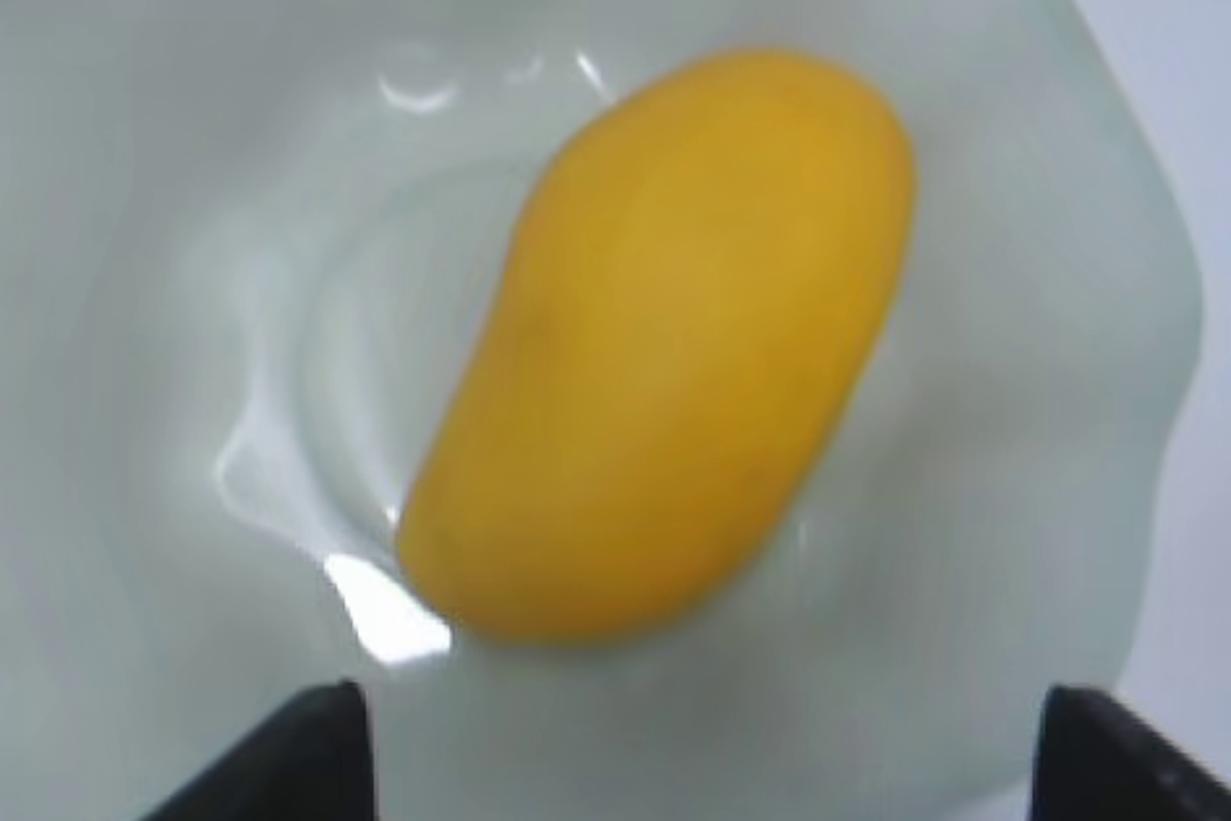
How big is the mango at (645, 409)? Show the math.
Real size ≈ 10.5 cm
Endpoints: (553, 643), (788, 53)
Size in pixels = √((788 − 553)² + (643 − 53)²) = 635 px
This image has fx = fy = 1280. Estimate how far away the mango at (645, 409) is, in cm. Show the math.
Distance = focal length × real size ÷ size in pixels = 1280 × 10.5 ÷ 635 = 21.2 cm
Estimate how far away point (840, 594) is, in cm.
22.3
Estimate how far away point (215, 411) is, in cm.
23.5
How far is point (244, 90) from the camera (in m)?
0.23
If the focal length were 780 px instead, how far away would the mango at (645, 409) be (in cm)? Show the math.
Distance = focal length × real size ÷ size in pixels = 780 × 10.5 ÷ 635 = 12.9 cm
